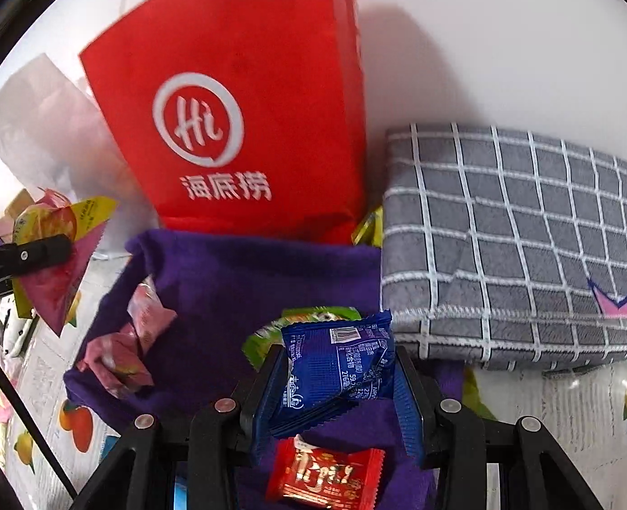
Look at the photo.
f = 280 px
I want to know how far the spot at pixel x=527, y=298 is from the camera.
Options: 0.16m | 0.09m
0.16m
Hey, which is nearer the camera, the spot at pixel x=329, y=100 or the spot at pixel x=546, y=446?
Options: the spot at pixel x=546, y=446 | the spot at pixel x=329, y=100
the spot at pixel x=546, y=446
What's the z-distance of the spot at pixel x=394, y=308 from the camera?
Options: 0.04m | 0.17m | 0.02m | 0.08m
0.17m
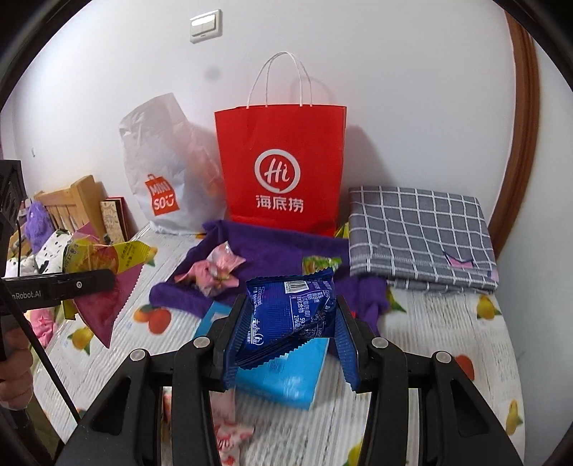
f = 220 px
I want to know how far the spot at pixel x=166, y=346 is from the camera.
Options: 0.19m | 0.27m
0.27m
Hey, which is nearer the camera, the spot at pixel x=143, y=222 or the spot at pixel x=453, y=241?
Options: the spot at pixel x=453, y=241 | the spot at pixel x=143, y=222
the spot at pixel x=453, y=241
What's the z-distance of the spot at pixel x=416, y=259 from the camera?
Options: 0.34m | 0.20m | 0.57m
0.34m
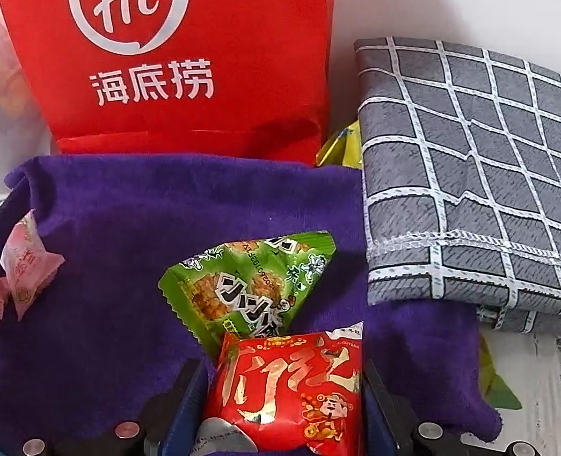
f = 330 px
I want to know how far the spot at pixel x=257, y=264 is from the camera.
Options: 0.14m | 0.07m
0.14m
Hey, which is nearer the camera, the spot at pixel x=408, y=249 or the spot at pixel x=426, y=409?
Options: the spot at pixel x=426, y=409 | the spot at pixel x=408, y=249
the spot at pixel x=426, y=409
What's the z-distance of the spot at pixel x=288, y=275 from the camera?
Options: 0.22m | 0.11m | 0.07m | 0.15m
0.15m
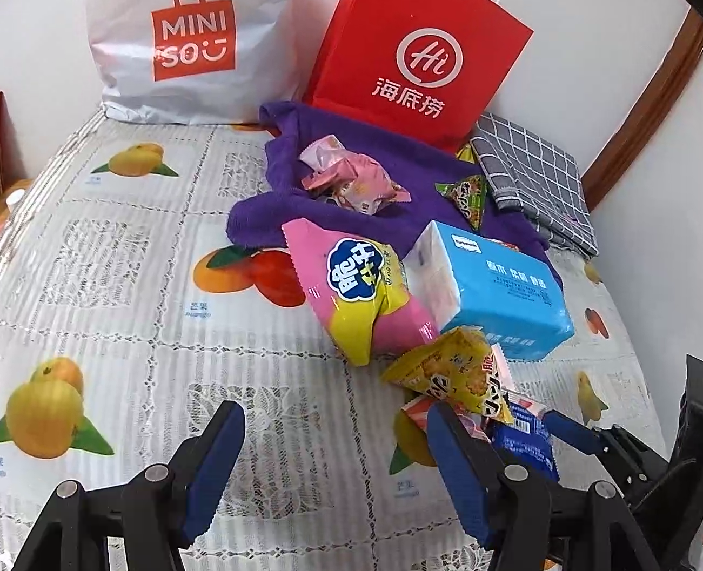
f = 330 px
I want to know how far the spot at pixel x=140, y=226 is from the camera.
Options: 0.37m | 0.13m | 0.22m | 0.64m
0.22m
Hey, which is nearer the camera, the spot at pixel x=303, y=244 or the spot at pixel x=383, y=529?
Options: the spot at pixel x=383, y=529 | the spot at pixel x=303, y=244
the spot at pixel x=383, y=529
What's the z-distance of the spot at pixel x=192, y=345 from the camera?
Options: 0.04m | 0.07m | 0.11m | 0.18m
0.18m
